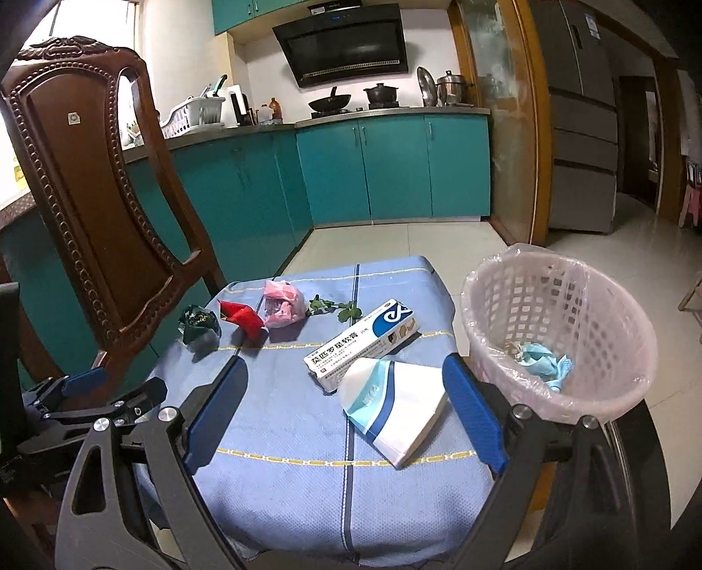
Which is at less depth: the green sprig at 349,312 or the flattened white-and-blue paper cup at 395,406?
It looks like the flattened white-and-blue paper cup is nearer.
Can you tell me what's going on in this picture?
A gripper is held over a blue cloth scattered with small items, including a box and crumpled wrappers, next to a lined bin in a kitchen with teal cabinets.
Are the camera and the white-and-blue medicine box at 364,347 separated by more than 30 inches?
no
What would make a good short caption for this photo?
Tidying up in a teal kitchen
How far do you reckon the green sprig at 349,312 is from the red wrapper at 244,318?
Just about 5.7 inches.
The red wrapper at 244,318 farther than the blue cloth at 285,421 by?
Just about 3.7 inches.
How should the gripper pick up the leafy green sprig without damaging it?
Pinch the stem gently
